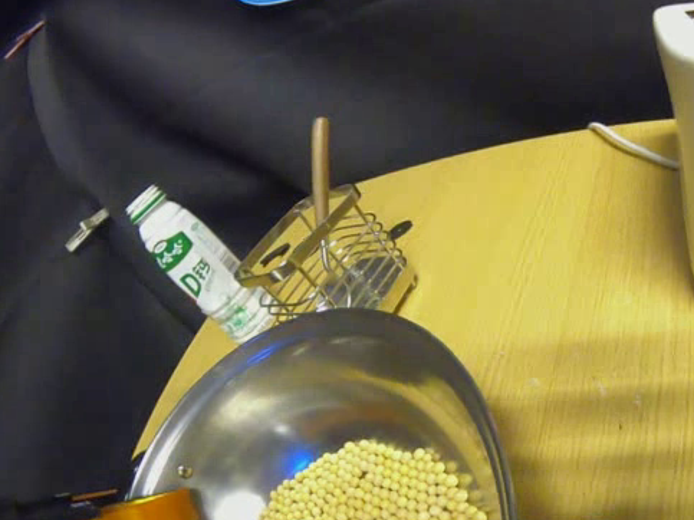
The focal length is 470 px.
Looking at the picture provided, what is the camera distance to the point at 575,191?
36.9cm

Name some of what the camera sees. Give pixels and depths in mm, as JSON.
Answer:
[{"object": "pot", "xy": [325, 414], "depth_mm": 248}]

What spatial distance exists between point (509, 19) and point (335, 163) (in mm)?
357

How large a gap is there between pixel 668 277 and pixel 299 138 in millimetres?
617

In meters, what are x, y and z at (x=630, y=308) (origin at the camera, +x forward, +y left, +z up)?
(0.231, -0.162, -0.029)

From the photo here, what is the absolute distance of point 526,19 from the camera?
0.493m

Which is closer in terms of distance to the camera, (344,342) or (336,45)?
(344,342)

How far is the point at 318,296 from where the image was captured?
1.216 ft

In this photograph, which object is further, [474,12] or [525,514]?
[474,12]

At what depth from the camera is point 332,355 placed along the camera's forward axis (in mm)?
239

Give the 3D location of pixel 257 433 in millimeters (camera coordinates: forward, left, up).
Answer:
(264, 62, -110)

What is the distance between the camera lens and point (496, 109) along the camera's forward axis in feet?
1.965

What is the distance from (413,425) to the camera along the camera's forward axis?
206 millimetres

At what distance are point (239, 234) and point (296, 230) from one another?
0.507 metres

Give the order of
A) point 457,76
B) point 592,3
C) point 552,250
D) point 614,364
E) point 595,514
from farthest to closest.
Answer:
1. point 457,76
2. point 592,3
3. point 552,250
4. point 614,364
5. point 595,514

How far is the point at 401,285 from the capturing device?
367mm

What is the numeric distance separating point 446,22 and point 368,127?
0.213 metres

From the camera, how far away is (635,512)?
139 millimetres
